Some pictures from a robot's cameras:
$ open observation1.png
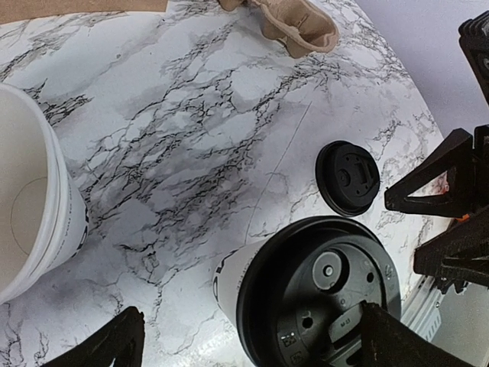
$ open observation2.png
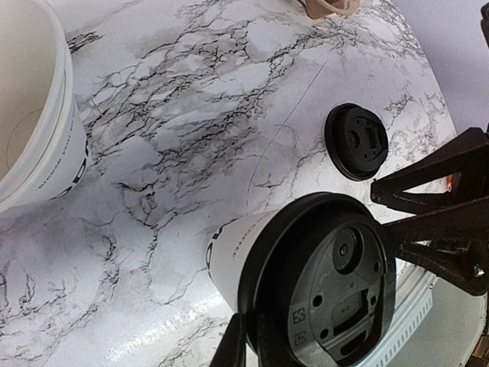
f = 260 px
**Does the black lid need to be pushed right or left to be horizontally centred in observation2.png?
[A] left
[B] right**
[A] left

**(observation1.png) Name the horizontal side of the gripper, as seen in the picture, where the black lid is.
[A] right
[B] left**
[A] right

